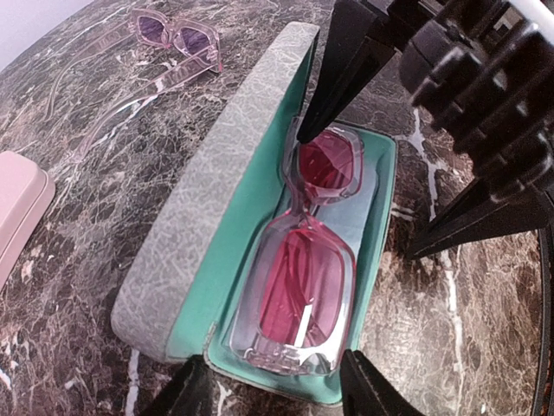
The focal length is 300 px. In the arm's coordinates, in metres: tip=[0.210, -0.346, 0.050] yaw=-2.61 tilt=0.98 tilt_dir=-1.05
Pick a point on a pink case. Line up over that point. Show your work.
Pink case: pixel (28, 190)
Going straight down, the gripper lands at: (276, 367)
Gap right in the picture ≈ -0.162 m
Gap up in the picture ≈ 0.088 m
Picture right, in the arm's axes = (cos(yaw), sin(yaw)) = (cos(-2.61), sin(-2.61)) = (-0.862, -0.507)
Picture up, in the arm's axes = (-sin(yaw), cos(yaw)) = (0.507, -0.862)
Move = gap right × picture right + gap up × picture up = -0.162 × (-0.862, -0.507) + 0.088 × (0.507, -0.862) = (0.184, 0.006) m
New position = tip + move = (0.210, -0.346) + (0.184, 0.006) = (0.394, -0.340) m
Length of the move = √(0.184² + 0.006²) = 0.184 m
Lined up before moving (within 0.02 m)? 0.184 ≥ 0.02, so no
